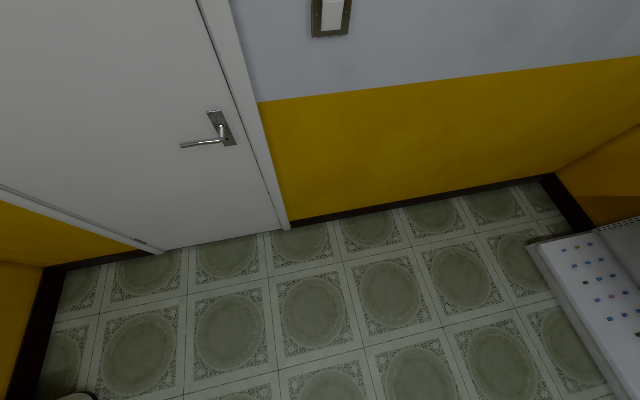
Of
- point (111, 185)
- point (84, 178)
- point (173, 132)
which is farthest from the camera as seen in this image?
point (111, 185)

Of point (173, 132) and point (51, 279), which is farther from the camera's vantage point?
point (51, 279)

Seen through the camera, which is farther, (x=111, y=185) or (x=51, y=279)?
(x=51, y=279)

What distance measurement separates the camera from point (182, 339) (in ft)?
4.30

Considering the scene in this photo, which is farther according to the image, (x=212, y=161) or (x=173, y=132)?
(x=212, y=161)

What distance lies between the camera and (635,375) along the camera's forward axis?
3.878 feet

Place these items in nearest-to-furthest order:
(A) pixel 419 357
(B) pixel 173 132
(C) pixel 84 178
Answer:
(B) pixel 173 132 → (C) pixel 84 178 → (A) pixel 419 357

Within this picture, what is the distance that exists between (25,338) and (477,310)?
8.326 ft

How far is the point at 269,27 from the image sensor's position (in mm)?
484

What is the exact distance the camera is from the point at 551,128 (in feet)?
3.71

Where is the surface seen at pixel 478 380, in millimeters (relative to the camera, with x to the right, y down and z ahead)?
(885, 1008, 1267)

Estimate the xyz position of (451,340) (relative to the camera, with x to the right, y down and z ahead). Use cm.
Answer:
(78.1, 83.4, 134.8)

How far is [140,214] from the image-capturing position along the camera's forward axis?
41.26 inches

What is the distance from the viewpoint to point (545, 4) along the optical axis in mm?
565

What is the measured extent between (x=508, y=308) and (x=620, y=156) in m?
1.15

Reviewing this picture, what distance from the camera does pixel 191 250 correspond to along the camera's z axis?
1532mm

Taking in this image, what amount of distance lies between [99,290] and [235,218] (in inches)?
39.41

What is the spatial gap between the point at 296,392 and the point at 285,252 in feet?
2.49

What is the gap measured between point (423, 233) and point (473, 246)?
0.35 metres

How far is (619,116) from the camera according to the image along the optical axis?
1.17 metres

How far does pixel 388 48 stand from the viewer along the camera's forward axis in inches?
22.91

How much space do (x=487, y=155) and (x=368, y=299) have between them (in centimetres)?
108.5

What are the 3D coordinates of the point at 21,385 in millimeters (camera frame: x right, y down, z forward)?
(-1496, 930, 1138)
